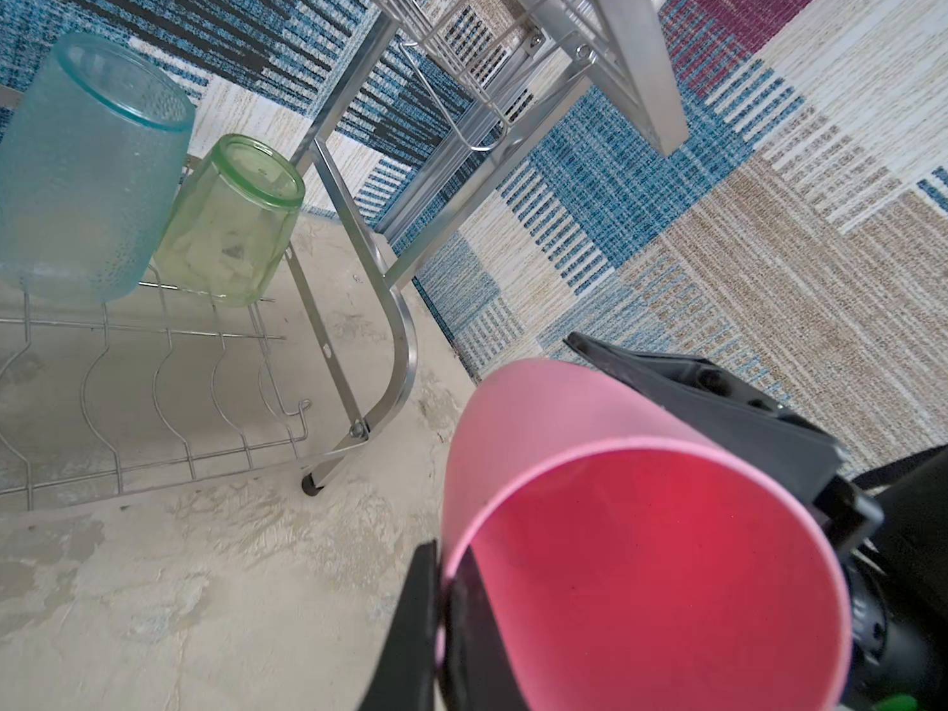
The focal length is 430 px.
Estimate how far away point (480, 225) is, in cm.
68.0
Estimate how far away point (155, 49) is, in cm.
37.1
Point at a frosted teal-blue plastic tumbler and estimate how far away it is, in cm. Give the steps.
Position in the image: (104, 104)
Edge pixels: (35, 294), (140, 56)
Apparent size = √((140 − 35)² + (294 − 56)²) = 260 px
Physical size ≈ 13.1 cm
Distance = focal length × physical size / apparent size = 430 × 13.1 / 260 = 21.7 cm
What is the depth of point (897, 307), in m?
0.43
